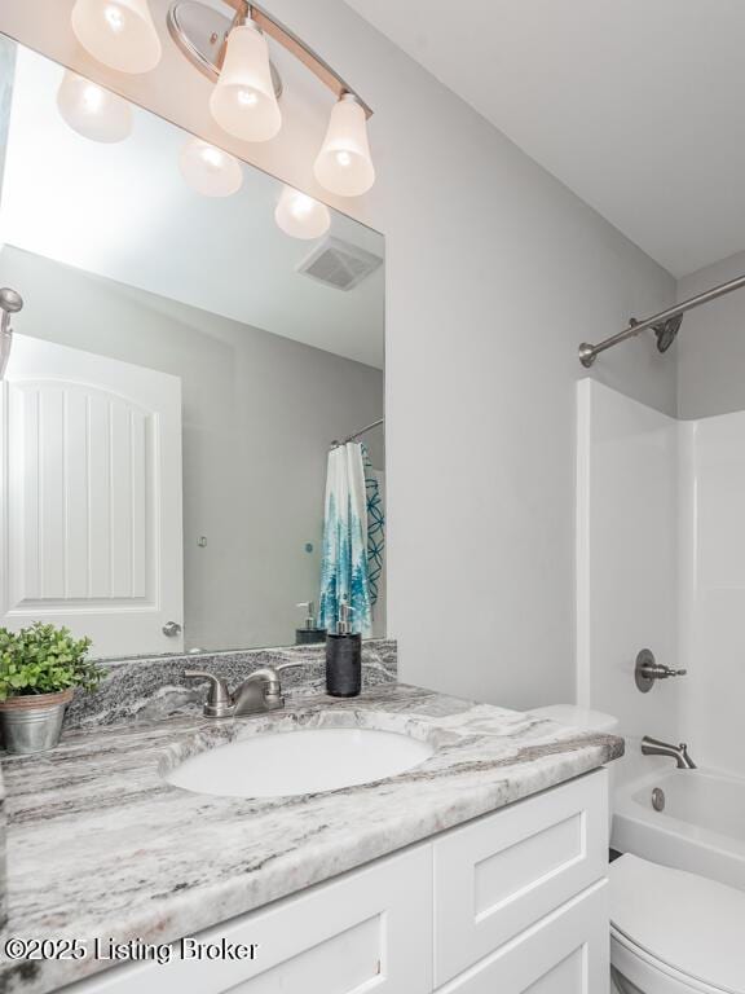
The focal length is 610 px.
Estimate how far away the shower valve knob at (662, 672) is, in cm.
224.6
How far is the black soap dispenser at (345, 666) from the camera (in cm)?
118.9
